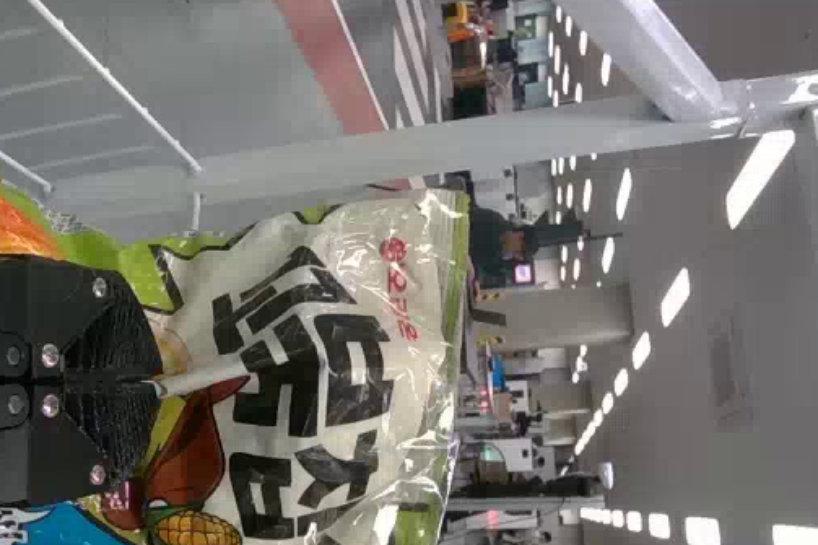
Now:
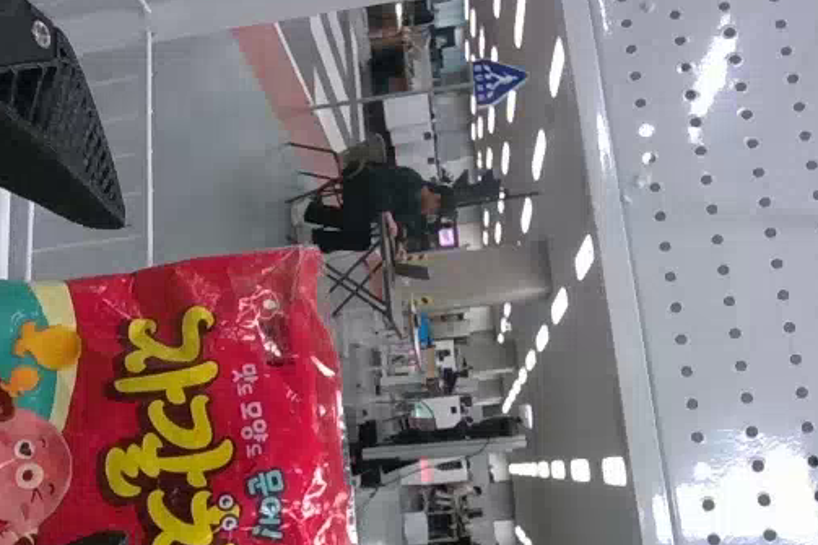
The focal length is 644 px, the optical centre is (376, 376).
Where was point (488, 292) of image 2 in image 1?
[565, 333]
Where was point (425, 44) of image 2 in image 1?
[507, 82]
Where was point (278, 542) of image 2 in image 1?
out of view
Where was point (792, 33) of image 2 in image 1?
out of view
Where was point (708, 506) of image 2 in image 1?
out of view
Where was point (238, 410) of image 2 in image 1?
out of view
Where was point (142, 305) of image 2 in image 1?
out of view
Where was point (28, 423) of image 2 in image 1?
out of view
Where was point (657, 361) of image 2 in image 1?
out of view
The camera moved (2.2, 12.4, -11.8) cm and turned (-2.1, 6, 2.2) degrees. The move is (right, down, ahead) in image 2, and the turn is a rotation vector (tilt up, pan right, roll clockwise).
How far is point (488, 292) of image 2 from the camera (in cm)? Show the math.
Match in image 1: (565, 333)
Lens distortion: small
Without the rotation = (565, 333) rotated by (2.1, -6, -2.2) degrees = (492, 305)
Shift in y = 305 - 292 = 13 px
Pixels from centre = 305 - 376 = -71 px
Depth = (focal length × move down - pixels from centre × move ahead) / shift = (644 × 12.4 - (-71) × (-11.8)) / 13 = (7985.6 - 837.8) / 13 = 7147.8 / 13 = 549.8 cm
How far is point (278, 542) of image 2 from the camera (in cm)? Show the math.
Match in image 1: out of view, so can't triangulate
Estimated depth ≈ 27.2 cm
